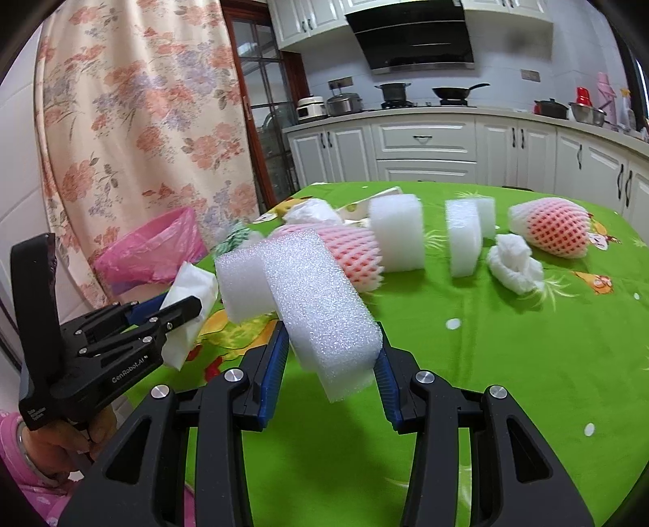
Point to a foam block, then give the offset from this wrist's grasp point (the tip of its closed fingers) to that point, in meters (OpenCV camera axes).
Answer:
(320, 307), offset (-0.004, -0.020, -0.028)

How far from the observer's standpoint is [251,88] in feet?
5.607

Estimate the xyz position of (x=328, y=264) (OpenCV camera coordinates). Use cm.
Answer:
(0.1, -0.2, 12.0)

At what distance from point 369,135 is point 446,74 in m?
0.923

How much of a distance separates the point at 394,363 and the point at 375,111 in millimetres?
1797

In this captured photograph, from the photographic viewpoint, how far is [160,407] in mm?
54

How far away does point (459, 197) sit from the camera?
15.26 inches

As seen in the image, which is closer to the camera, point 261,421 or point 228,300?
point 261,421

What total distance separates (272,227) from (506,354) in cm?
39.8

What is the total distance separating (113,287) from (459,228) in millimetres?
506

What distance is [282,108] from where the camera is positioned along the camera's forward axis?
204.9cm

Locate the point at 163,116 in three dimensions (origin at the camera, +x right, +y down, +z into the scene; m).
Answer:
(-0.442, -0.410, 0.477)

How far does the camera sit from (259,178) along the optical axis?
1992 millimetres

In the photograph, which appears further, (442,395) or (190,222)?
(190,222)

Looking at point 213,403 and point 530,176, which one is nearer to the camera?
point 213,403

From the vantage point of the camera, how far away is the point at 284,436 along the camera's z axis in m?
0.137

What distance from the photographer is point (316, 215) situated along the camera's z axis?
0.291 m

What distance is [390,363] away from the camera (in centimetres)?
8.5
